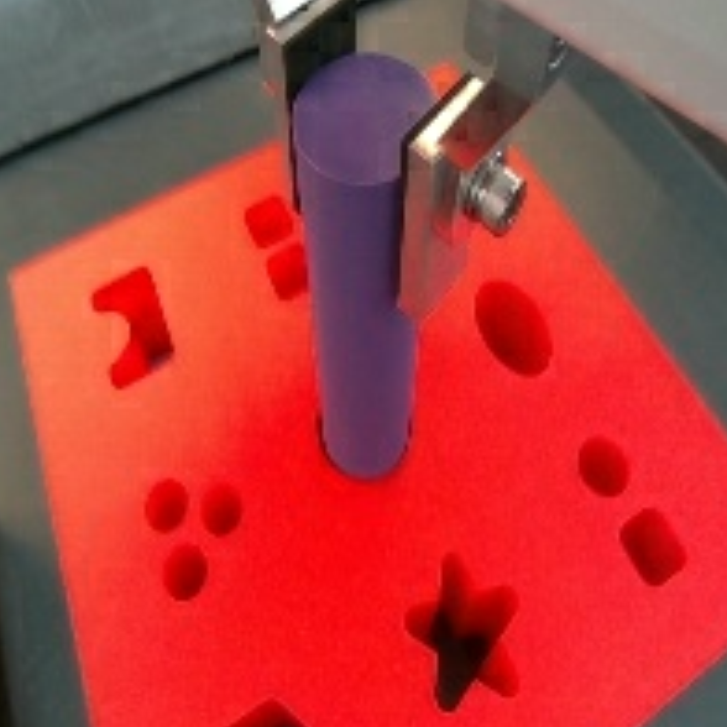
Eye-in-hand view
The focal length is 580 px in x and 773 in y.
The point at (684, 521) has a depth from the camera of 20.4 centimetres.
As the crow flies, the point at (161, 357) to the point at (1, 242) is 13.0 centimetres.
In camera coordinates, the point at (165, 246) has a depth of 25.3 centimetres.
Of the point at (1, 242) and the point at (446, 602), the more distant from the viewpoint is the point at (1, 242).
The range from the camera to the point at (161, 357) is 27.8 centimetres.
